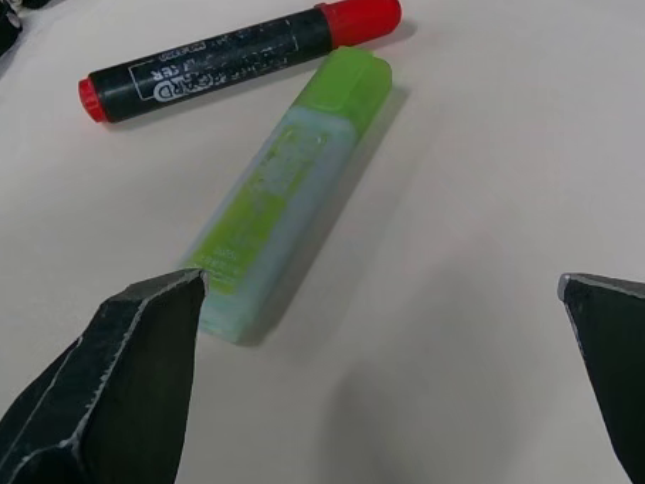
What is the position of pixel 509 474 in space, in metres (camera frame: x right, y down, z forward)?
(0.044, 0.055, 0.131)

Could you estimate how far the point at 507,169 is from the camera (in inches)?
7.36

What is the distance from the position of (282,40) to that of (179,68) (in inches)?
1.55

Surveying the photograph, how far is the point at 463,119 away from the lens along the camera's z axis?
202 mm

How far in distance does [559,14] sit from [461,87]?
6.5 centimetres

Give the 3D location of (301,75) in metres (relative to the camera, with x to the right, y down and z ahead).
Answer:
(-0.008, -0.066, 0.220)

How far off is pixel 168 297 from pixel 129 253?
0.348 ft

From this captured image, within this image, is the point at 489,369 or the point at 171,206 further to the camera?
the point at 171,206

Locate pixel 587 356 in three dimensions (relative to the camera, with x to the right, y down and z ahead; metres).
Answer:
(0.045, 0.019, 0.093)

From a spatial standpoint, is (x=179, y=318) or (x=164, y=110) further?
(x=164, y=110)

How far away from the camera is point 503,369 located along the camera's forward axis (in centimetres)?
14.7

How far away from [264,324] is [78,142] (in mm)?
109

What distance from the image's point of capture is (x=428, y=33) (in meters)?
0.231

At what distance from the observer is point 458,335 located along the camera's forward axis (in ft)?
0.509

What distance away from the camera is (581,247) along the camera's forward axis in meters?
0.167

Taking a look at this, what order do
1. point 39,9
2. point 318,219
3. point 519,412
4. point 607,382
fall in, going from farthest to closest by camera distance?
point 39,9, point 318,219, point 519,412, point 607,382

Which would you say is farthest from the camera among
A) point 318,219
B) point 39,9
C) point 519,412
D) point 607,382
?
point 39,9

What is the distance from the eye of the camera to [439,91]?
0.211 meters

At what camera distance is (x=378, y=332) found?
0.520 feet

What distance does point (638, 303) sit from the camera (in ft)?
0.254

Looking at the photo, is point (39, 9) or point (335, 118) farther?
point (39, 9)

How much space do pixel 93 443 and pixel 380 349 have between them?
104 mm
